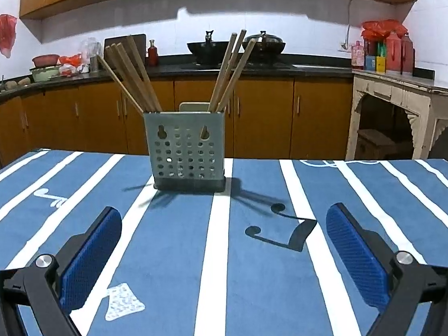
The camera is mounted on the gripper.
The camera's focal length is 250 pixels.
| width of the perforated utensil holder | 5 inches. |
| measured depth of the chopstick at 235,76 | 13 inches. |
